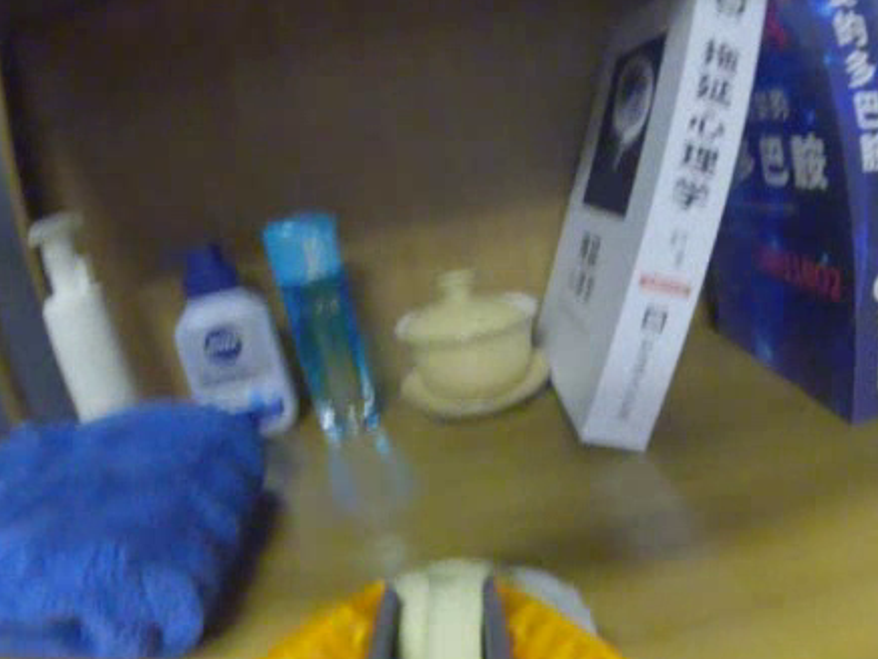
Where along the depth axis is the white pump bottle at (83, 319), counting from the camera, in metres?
0.374 metres.
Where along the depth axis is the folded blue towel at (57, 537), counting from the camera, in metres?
0.186 metres.
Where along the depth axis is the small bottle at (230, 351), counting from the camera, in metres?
0.388 metres.
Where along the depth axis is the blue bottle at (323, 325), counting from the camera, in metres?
0.368 metres.
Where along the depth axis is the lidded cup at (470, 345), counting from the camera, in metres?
0.346 metres.
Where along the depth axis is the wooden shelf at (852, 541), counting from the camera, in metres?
0.195 metres.
